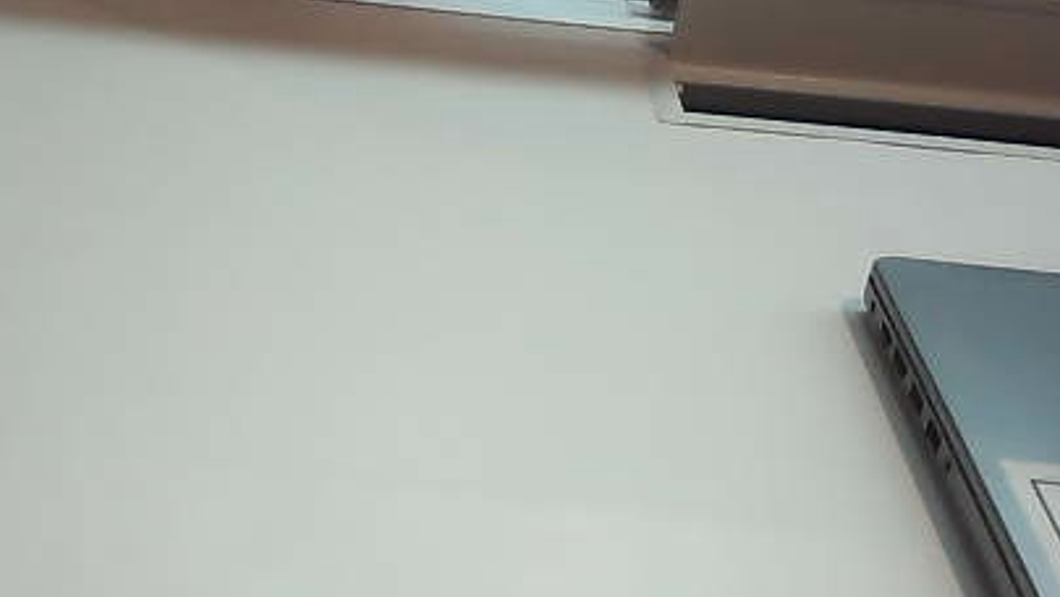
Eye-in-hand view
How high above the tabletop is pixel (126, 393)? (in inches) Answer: 0.0 in
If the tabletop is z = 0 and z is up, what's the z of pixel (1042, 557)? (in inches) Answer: 0.8 in
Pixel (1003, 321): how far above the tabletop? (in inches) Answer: 0.9 in
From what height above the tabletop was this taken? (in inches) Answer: 8.5 in
